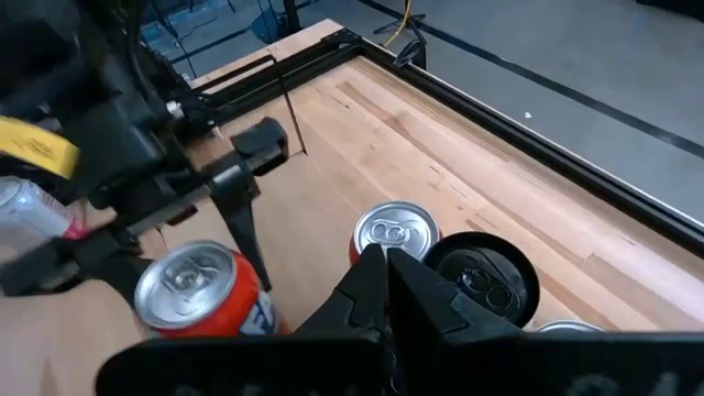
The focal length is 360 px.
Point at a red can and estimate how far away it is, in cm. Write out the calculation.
Location: (201, 297)
Edge pixels: (135, 290), (259, 287)
Size in the image = sqrt((259 - 135)^2 + (290 - 287)^2) = 124 px
Physical size: about 6.7 cm
Depth = focal length * physical size / size in the image = 360 * 6.7 / 124 = 19.5 cm
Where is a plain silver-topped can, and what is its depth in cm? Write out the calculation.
Location: (397, 224)
Edge pixels: (353, 233), (439, 229)
Size in the image = sqrt((439 - 353)^2 + (233 - 229)^2) = 86 px
Physical size: about 5.5 cm
Depth = focal length * physical size / size in the image = 360 * 5.5 / 86 = 23.0 cm
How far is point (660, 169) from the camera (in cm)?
147.4
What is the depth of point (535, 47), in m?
2.180
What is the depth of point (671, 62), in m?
1.900
